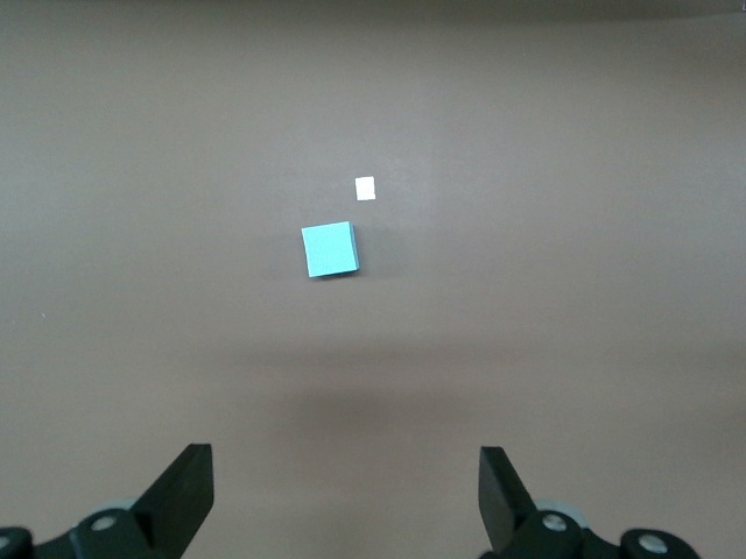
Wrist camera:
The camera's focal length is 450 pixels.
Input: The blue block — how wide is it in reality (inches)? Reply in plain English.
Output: Looks like 2.4 in.
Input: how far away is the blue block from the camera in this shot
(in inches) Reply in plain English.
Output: About 21.8 in from the camera.
